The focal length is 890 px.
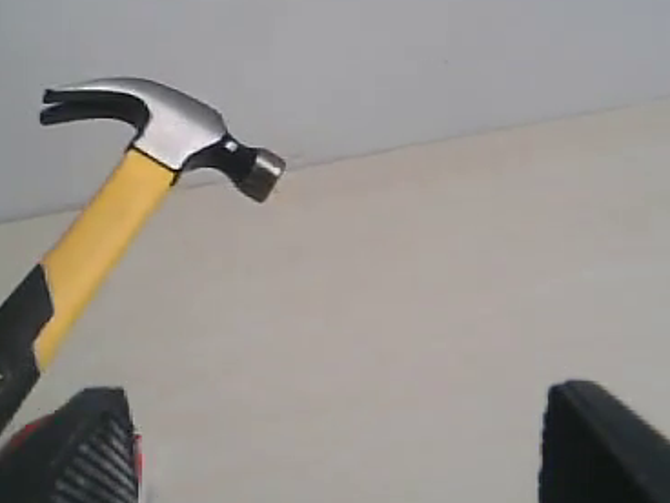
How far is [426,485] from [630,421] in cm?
45.7

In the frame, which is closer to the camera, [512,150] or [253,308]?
[253,308]

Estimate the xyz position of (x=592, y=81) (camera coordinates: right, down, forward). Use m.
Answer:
(0.207, -0.137, 0.718)

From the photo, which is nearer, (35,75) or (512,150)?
(35,75)

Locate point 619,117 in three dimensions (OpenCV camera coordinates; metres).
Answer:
(0.233, -0.110, 0.734)

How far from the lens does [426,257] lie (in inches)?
26.16

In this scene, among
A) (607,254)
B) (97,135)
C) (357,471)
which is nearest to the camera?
(357,471)

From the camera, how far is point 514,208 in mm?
684

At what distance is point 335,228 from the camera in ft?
2.291

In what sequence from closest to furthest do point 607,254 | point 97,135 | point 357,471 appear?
1. point 357,471
2. point 607,254
3. point 97,135

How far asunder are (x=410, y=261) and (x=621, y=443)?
56.6 cm

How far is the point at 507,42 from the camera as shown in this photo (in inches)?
26.73

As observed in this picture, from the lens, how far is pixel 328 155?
2.451 feet

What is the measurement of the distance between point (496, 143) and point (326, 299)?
204 mm

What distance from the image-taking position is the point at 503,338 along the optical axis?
607mm

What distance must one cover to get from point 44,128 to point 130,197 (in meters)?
0.351

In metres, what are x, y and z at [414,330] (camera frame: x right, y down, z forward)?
(0.055, 0.054, 0.622)

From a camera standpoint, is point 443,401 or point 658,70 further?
point 658,70

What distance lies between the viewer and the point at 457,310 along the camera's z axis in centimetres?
62.8

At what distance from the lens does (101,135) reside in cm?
70.3

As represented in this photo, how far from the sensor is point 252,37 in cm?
64.7

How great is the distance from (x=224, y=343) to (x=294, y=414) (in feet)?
0.268

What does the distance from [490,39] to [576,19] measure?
65 mm
